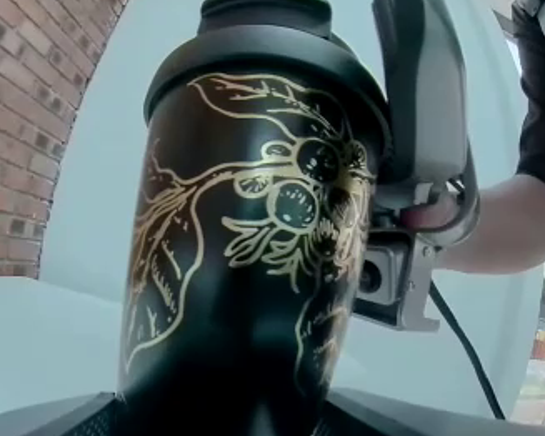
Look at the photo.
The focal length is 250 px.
distance camera the spot at <185, 55>
I need it in cm. Just the number. Answer: 8.5
Could you estimate how far the spot at <7, 163> is from the camera, in cm? Just the number. Answer: 39.5
Tell me the distance from the viewpoint to the spot at <30, 355>. I need it in cm. Just the number. Answer: 14.3
